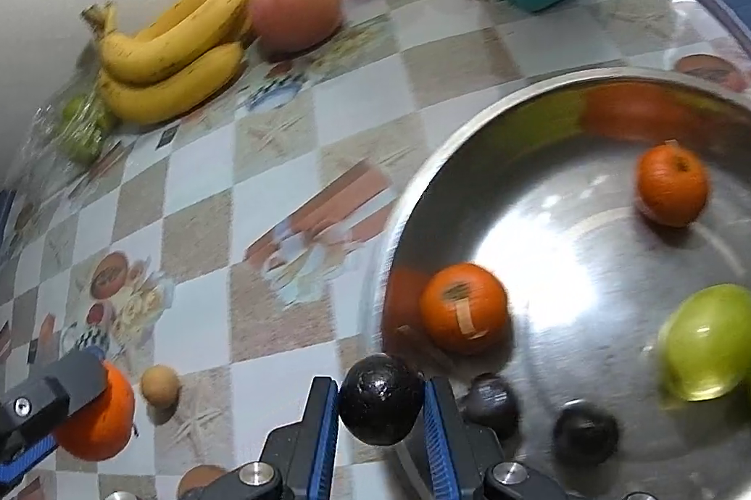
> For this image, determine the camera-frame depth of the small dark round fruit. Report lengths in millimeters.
~115 millimetres
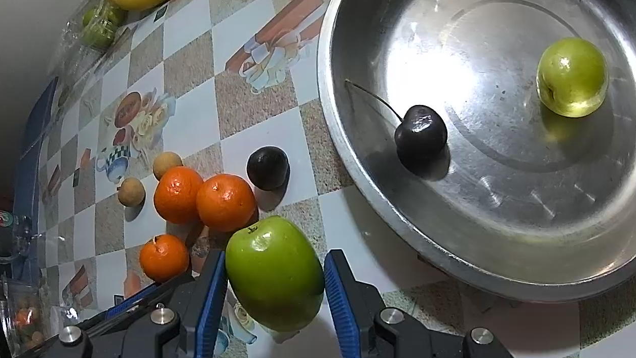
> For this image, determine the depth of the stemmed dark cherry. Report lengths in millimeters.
~137 millimetres
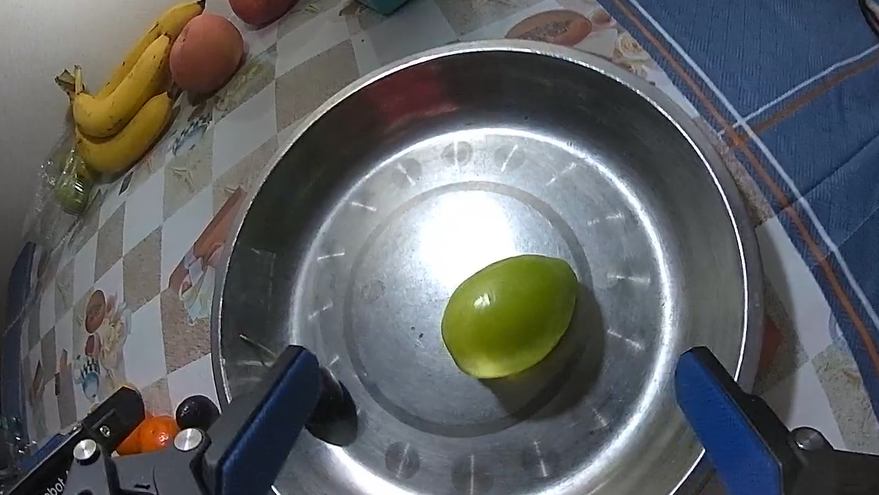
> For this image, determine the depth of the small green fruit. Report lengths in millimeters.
~137 millimetres
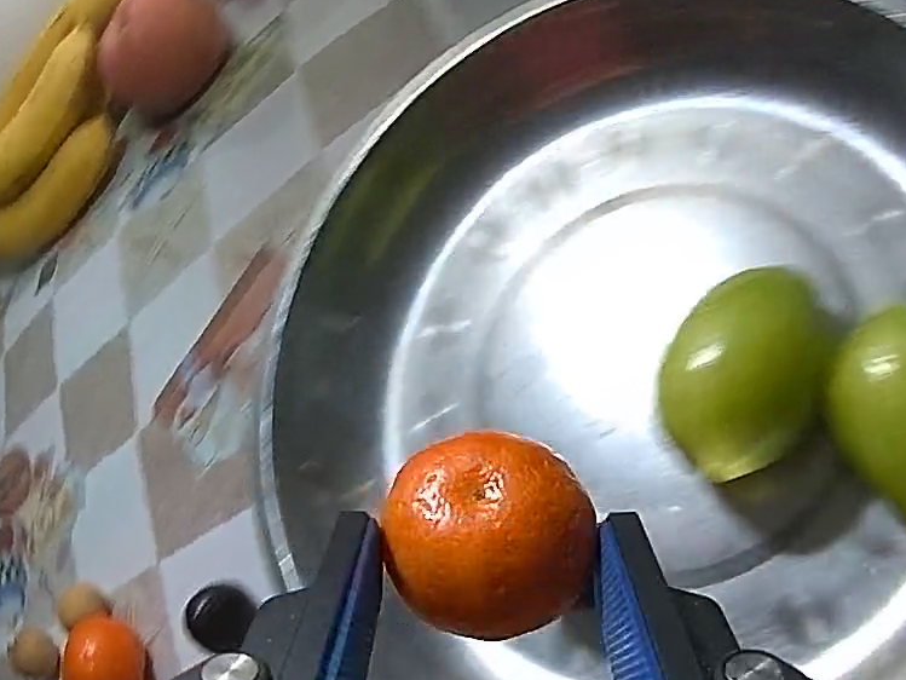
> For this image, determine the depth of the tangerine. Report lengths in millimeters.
~107 millimetres
